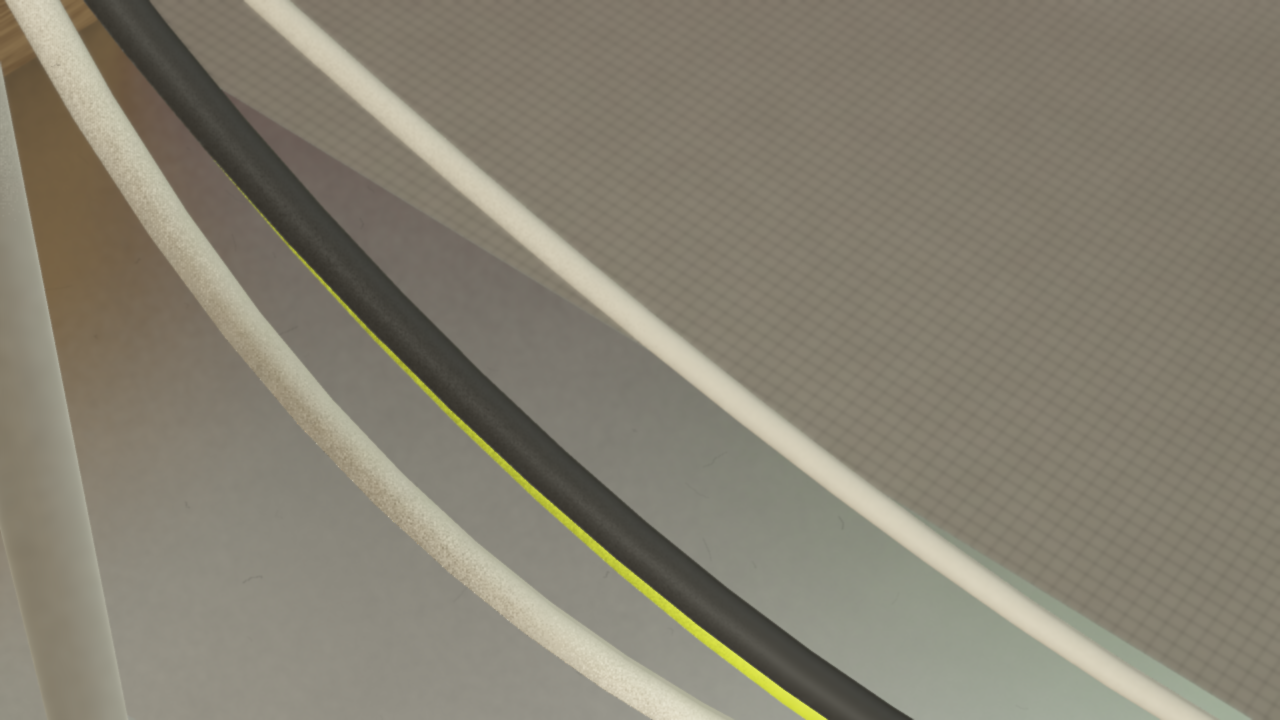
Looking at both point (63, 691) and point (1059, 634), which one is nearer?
point (1059, 634)

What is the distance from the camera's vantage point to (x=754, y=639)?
1.132ft

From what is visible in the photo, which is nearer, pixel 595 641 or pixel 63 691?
pixel 595 641

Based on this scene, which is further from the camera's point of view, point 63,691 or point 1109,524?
point 1109,524

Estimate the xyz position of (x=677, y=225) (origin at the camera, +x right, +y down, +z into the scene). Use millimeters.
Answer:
(35, -126, 1924)

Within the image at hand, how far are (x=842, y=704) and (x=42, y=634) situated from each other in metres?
0.201

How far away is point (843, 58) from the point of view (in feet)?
6.928

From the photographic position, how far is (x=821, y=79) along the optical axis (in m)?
2.086

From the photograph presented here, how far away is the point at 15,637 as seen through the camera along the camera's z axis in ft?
2.059

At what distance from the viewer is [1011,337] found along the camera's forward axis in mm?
1857

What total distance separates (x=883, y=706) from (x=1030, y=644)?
32.1 centimetres

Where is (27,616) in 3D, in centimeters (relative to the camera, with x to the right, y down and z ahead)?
(-13.6, 5.7, 45.5)

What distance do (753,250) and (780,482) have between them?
4.022ft

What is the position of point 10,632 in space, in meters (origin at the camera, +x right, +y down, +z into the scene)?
(-0.193, 0.083, 0.629)

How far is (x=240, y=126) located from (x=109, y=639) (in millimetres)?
189

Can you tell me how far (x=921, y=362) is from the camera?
182.8 centimetres

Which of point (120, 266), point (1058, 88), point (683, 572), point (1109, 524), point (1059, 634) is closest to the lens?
point (1059, 634)

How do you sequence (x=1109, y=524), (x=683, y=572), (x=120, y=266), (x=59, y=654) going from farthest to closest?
(x=1109, y=524) → (x=120, y=266) → (x=59, y=654) → (x=683, y=572)

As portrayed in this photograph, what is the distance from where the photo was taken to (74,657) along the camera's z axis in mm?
464

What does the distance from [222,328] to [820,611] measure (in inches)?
13.36

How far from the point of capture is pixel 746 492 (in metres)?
0.688

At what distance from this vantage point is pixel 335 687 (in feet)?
2.048

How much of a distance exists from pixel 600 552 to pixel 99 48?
536 mm
